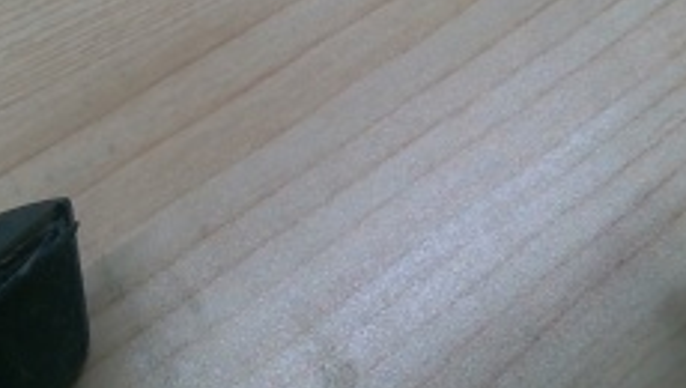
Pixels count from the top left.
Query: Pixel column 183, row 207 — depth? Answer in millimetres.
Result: It's 107 mm away.
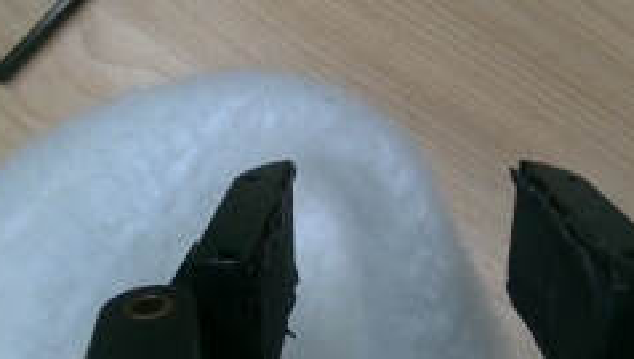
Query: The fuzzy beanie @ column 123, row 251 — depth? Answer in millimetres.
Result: It's 161 mm away.
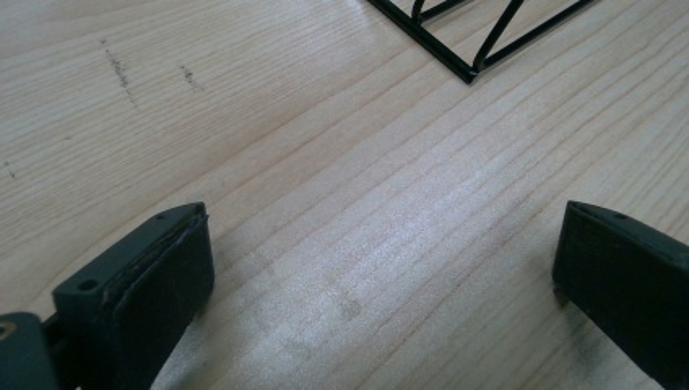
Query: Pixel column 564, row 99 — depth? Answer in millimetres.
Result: It's 124 mm away.
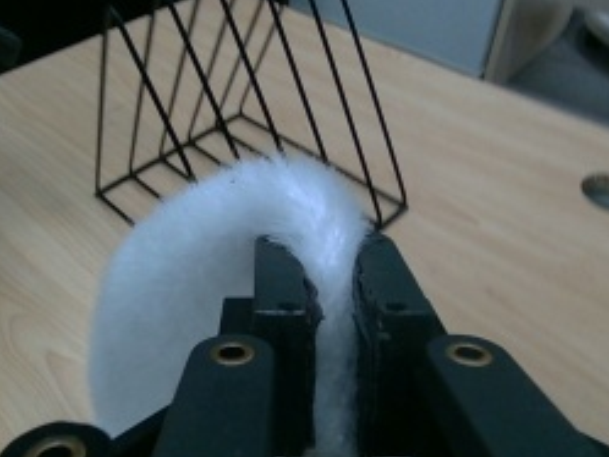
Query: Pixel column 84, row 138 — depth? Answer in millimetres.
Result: It's 478 mm away.
